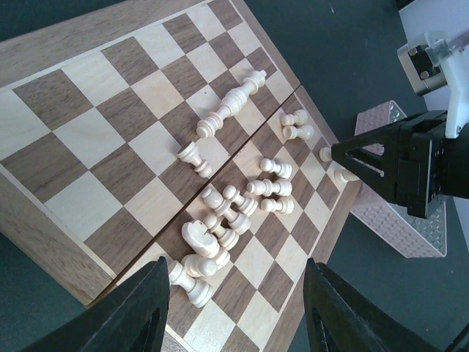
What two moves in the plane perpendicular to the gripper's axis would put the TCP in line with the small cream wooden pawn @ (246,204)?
It's 0.2 inches right and 1.7 inches down.

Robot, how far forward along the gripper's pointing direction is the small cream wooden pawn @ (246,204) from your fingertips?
4.7 inches ahead.

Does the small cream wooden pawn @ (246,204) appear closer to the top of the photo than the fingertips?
Yes.

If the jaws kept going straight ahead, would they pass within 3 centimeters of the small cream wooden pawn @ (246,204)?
No

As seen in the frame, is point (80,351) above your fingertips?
No.

